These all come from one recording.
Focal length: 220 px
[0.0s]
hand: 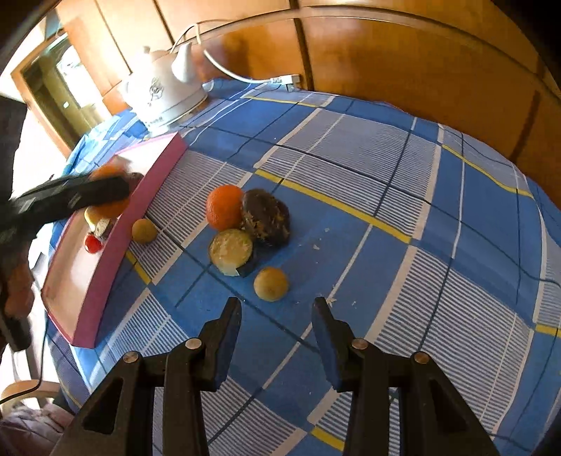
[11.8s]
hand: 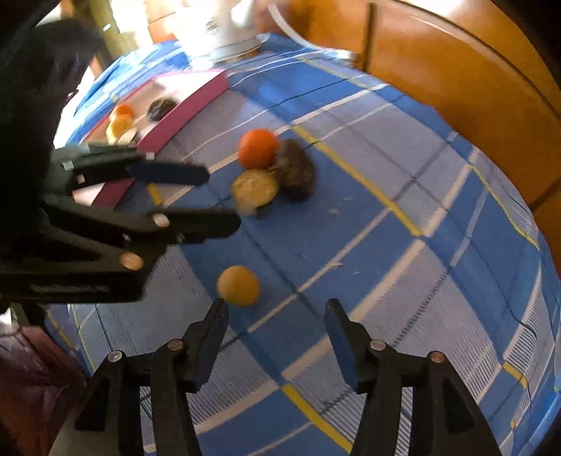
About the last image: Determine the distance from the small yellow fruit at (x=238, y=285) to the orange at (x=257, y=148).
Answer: around 105 millimeters
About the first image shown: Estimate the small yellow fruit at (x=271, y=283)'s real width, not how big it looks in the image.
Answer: around 24 millimeters
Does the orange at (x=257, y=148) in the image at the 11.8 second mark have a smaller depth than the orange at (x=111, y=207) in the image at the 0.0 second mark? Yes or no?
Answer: no
